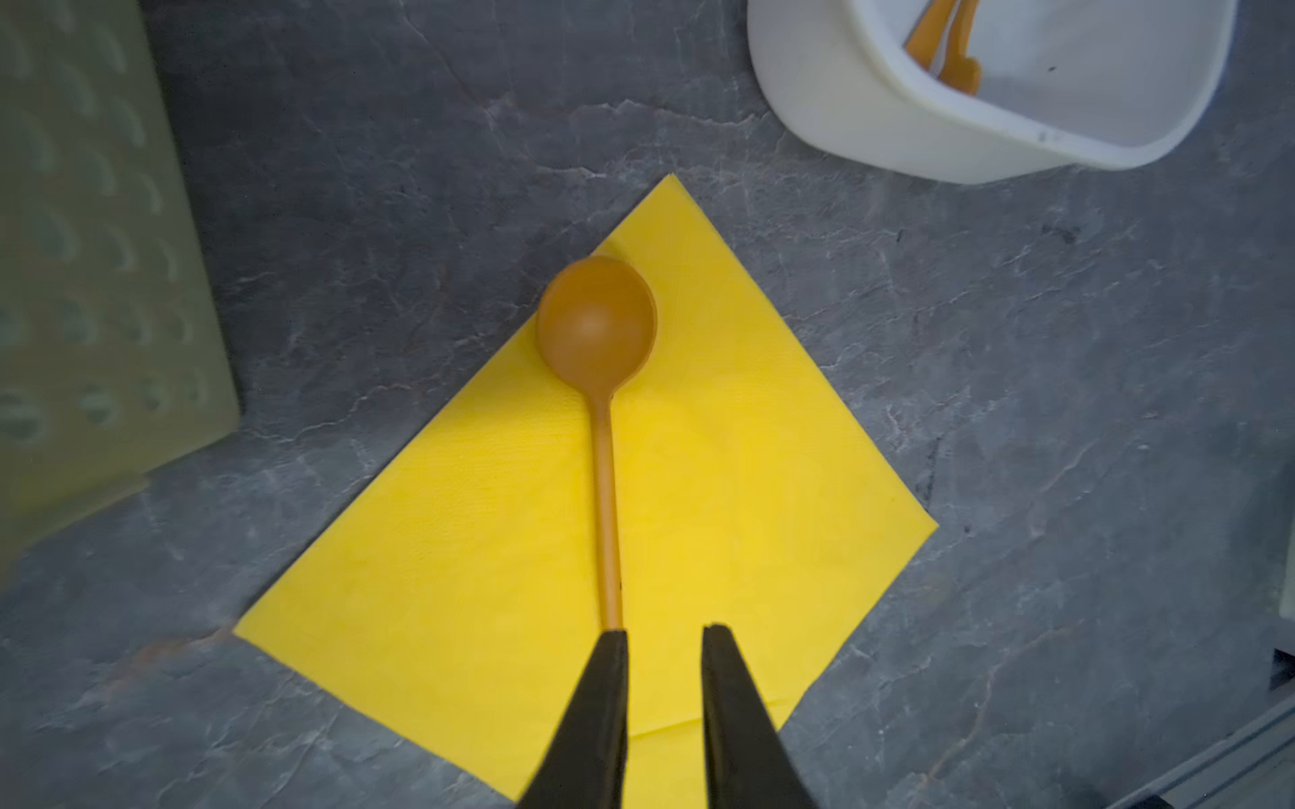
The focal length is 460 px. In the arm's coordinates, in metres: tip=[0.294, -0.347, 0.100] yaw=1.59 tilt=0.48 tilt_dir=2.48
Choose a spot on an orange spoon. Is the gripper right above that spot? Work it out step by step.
Orange spoon: pixel (606, 449)
Spot straight below the gripper: (582, 521)
Error right in the image ~ 0.008 m
Error up in the image ~ 0.027 m
Image right, in the arm's axes = (cos(yaw), sin(yaw)) = (cos(1.59), sin(1.59)) = (-0.019, 1.000)
Image up, in the arm's axes = (-sin(yaw), cos(yaw)) = (-1.000, -0.019)
Move = error right * image right + error up * image up = 0.008 * (-0.019, 1.000) + 0.027 * (-1.000, -0.019) = (-0.027, 0.007) m
Goal = tip + move = (0.294, -0.347) + (-0.027, 0.007) = (0.267, -0.340) m
Distance to move = sqrt((-0.027)**2 + 0.007**2) = 0.028 m
Lined up (within 0.02 m)? 0.028 >= 0.02, so no
